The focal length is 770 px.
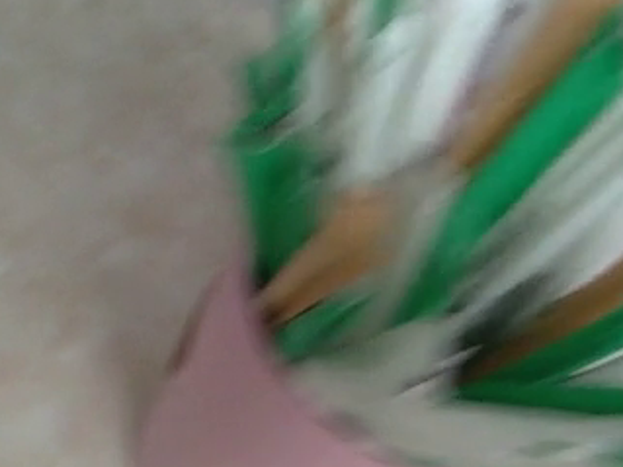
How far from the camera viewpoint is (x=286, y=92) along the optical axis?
0.165 meters

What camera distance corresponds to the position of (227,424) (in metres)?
0.220

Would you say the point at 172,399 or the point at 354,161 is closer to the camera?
the point at 354,161

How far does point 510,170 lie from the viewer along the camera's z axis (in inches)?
8.34

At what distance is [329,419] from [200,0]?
37.5 cm

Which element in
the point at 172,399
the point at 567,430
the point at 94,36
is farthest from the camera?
the point at 94,36

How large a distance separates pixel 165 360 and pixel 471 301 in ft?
0.556

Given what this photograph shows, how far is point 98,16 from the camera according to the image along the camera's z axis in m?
0.458

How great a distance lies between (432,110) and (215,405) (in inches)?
4.03

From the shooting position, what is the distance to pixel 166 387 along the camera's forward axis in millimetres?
277

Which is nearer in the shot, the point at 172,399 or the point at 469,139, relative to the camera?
the point at 469,139

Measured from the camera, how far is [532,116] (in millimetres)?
205

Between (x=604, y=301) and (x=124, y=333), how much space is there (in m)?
0.214

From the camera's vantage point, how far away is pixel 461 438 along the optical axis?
15.1cm

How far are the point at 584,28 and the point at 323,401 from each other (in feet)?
0.355

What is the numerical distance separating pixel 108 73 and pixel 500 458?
35.1cm

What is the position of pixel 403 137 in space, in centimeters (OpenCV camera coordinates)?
(2.4, -2.5, 21.7)

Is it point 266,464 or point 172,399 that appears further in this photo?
point 172,399

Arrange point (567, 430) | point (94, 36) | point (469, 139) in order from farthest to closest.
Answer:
point (94, 36) > point (469, 139) > point (567, 430)

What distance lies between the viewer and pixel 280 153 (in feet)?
0.515

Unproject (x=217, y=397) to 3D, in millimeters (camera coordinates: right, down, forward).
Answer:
(-27, 48, 220)

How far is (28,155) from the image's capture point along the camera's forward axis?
0.385m

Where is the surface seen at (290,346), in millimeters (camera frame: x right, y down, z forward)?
(-5, 28, 189)
